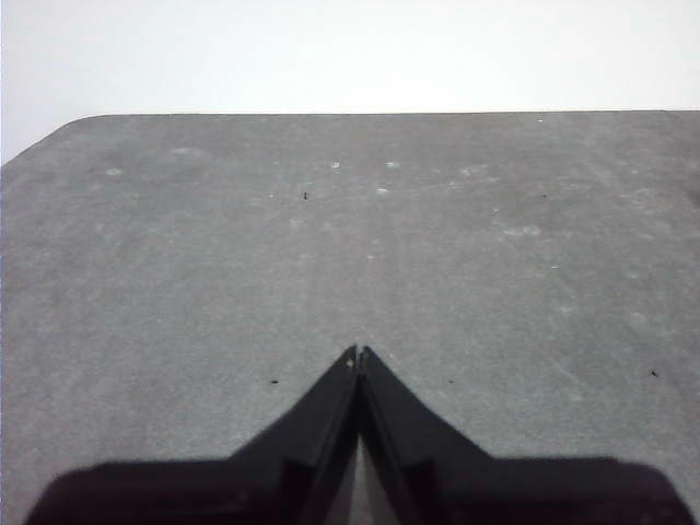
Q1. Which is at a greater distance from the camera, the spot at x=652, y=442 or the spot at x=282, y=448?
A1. the spot at x=652, y=442

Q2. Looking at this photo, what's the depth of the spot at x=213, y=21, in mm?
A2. about 645 millimetres

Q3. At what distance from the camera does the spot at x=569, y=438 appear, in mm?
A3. about 249 millimetres

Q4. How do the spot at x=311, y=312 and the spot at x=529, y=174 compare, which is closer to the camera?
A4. the spot at x=311, y=312

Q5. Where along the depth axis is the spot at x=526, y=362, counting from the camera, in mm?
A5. about 293 millimetres

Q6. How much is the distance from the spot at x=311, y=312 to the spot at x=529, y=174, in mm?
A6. about 316 millimetres

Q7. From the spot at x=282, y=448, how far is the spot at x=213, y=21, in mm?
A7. about 683 millimetres

